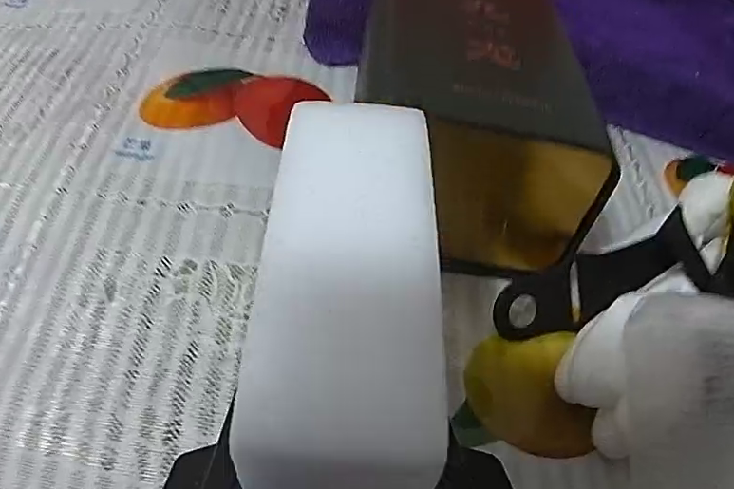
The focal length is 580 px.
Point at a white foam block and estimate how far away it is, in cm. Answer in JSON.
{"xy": [336, 437], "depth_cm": 7.6}
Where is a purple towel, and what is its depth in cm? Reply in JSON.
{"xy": [716, 107], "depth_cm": 25.1}
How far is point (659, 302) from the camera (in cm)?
13.3
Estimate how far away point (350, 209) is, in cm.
10.2
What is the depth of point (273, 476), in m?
0.078
